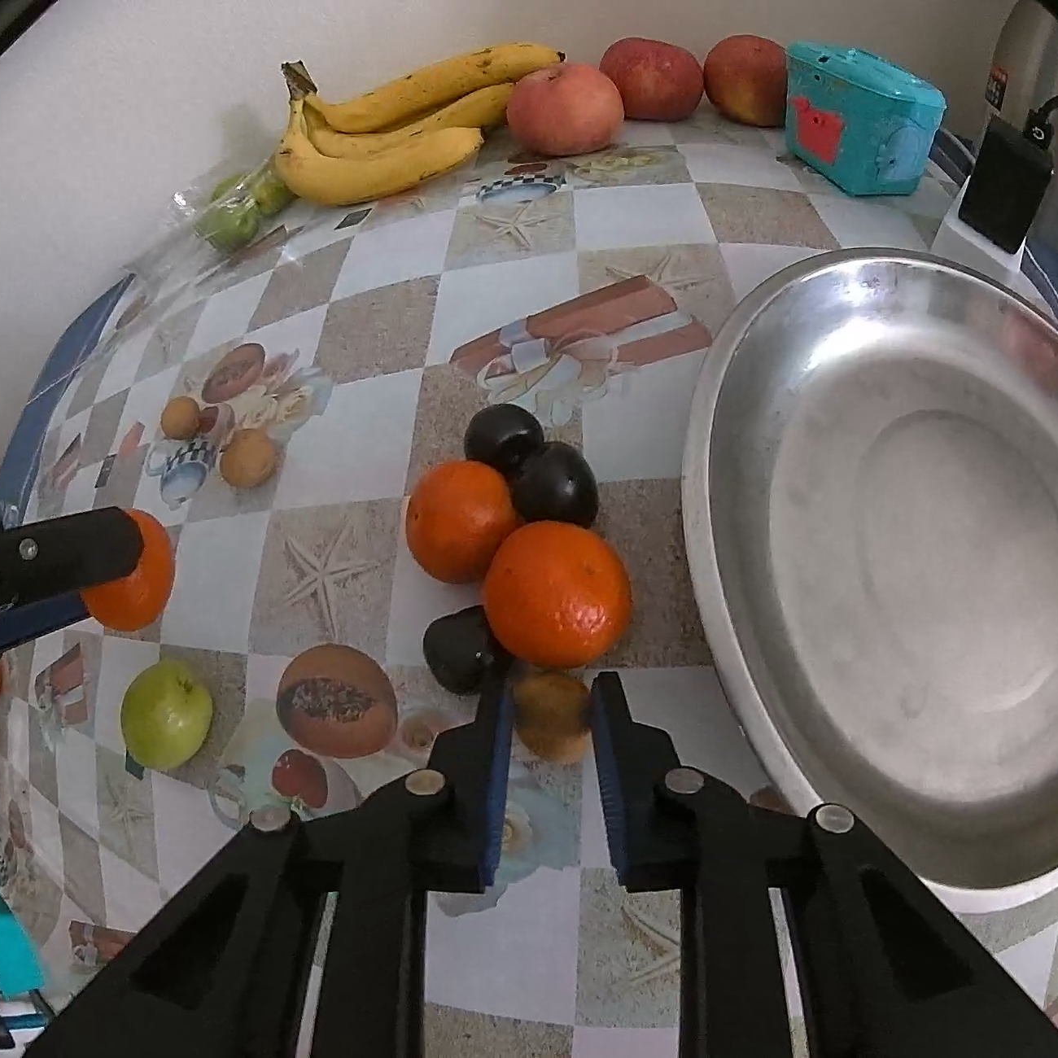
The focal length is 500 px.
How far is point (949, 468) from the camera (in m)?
0.140
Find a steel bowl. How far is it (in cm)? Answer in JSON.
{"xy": [929, 531], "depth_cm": 13.6}
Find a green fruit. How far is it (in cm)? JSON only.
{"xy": [165, 718], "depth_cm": 14.0}
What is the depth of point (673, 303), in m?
0.184
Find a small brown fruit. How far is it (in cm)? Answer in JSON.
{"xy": [179, 420], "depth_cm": 21.1}
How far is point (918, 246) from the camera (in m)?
0.175
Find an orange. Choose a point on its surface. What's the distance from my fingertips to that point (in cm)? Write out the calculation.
Where the fingertips would meet: pixel (550, 696), depth ≈ 12.9 cm
Orange: pixel (558, 601), depth ≈ 12.2 cm
Forward = object depth - fingertip depth = 12.2 - 12.9 = -0.7 cm
Right of the fingertips ≈ 0.2 cm
Down from the fingertips ≈ -2.6 cm
Straight-line distance = √(forward² + right² + down²) = √((-0.7)² + 0.2² + (-2.6)²) = 2.7 cm
